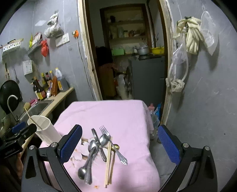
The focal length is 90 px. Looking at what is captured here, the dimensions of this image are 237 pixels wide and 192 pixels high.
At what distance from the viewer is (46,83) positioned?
0.768m

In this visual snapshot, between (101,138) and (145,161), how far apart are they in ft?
0.590

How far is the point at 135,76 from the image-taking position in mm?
1089

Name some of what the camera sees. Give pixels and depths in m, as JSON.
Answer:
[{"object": "utensils", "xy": [100, 149], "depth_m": 0.279}, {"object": "pink cloth", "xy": [118, 115], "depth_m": 0.425}]

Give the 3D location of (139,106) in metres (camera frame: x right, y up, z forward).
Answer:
(0.107, -0.034, 0.467)

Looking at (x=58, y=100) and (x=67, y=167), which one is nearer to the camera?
(x=67, y=167)

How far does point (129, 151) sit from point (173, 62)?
1.979 feet

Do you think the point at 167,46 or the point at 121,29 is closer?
the point at 167,46

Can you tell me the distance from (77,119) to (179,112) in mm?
912

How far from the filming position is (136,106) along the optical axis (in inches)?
18.57

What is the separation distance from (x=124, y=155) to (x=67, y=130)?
28.7 centimetres

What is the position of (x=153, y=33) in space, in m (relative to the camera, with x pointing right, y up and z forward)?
(0.666, 1.274, 1.298)

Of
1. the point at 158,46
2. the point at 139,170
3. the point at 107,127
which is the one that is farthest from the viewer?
the point at 158,46

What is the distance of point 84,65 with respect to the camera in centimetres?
72.8

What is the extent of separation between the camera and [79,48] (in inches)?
25.47

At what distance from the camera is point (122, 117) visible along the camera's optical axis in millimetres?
414

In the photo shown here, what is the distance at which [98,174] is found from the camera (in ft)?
0.646

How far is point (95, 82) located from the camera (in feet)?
2.708
